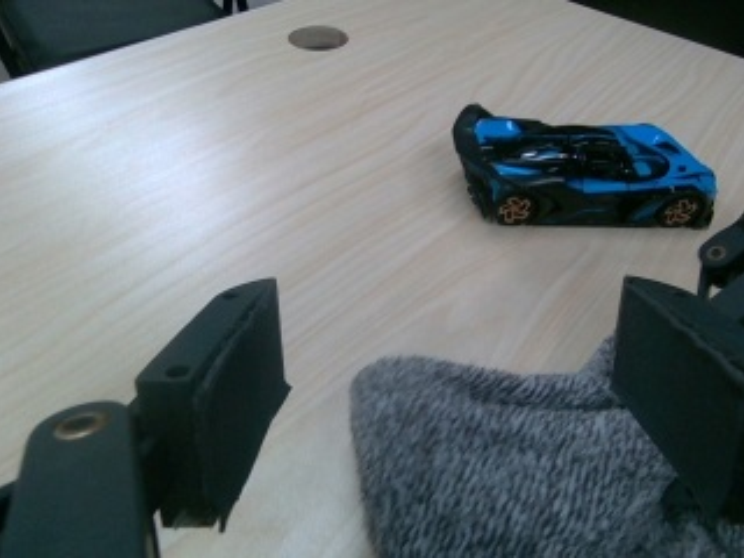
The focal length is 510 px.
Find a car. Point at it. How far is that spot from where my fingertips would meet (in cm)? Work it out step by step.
Where the fingertips would meet: at (443, 312), depth ~ 11.4 cm
Car: at (587, 175), depth ~ 26.1 cm
Ahead = object depth - fingertip depth = 26.1 - 11.4 = 14.7 cm
Right of the fingertips ~ 8.7 cm
Down from the fingertips ~ -6.1 cm
Distance = sqrt(ahead**2 + right**2 + down**2) = sqrt(14.7**2 + 8.7**2 + (-6.1)**2) = 18.1 cm
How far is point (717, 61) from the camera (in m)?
0.433
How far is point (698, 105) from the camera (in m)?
0.377
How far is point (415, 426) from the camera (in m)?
0.180
